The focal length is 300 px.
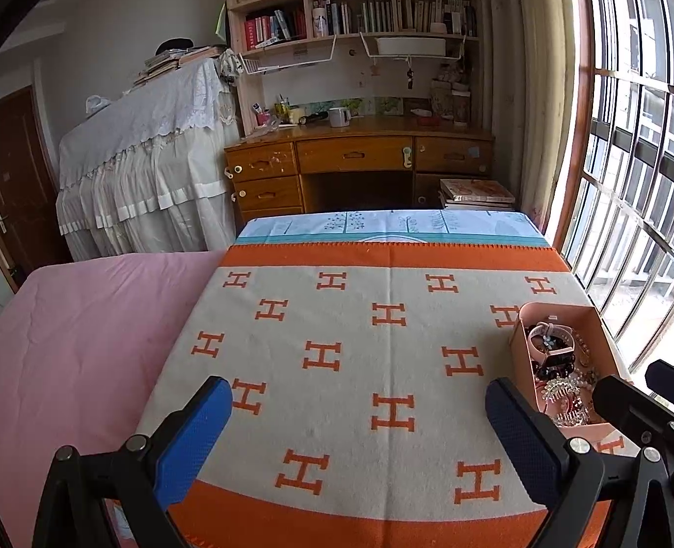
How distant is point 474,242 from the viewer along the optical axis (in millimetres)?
530

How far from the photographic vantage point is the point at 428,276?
0.466 metres

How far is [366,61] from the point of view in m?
1.355

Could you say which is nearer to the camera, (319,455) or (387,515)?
(387,515)

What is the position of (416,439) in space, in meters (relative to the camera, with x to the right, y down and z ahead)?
(0.078, 0.166, 0.264)

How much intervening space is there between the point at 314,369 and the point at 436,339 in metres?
0.159

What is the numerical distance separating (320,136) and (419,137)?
40.8cm

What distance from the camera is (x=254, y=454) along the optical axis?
268mm

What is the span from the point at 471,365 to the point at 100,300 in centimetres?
102.2

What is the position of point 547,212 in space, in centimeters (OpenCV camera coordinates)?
(62.3, -19.5, 73.0)

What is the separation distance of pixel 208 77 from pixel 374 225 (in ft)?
4.078

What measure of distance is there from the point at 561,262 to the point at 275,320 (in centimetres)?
52.0

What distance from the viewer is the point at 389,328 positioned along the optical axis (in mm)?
390

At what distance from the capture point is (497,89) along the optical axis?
94.8cm

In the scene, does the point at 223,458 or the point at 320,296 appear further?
the point at 320,296

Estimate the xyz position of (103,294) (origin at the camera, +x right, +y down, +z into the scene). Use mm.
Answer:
(-777, 51, 778)

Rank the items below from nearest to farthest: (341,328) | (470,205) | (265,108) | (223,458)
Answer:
(223,458)
(341,328)
(470,205)
(265,108)

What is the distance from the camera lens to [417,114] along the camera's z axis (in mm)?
1405

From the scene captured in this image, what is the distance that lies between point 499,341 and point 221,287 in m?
0.451

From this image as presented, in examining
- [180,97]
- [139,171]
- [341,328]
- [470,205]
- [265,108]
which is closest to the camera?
[341,328]

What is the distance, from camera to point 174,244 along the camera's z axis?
4.816ft

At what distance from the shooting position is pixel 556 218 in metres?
0.758

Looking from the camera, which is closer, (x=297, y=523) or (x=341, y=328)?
(x=297, y=523)
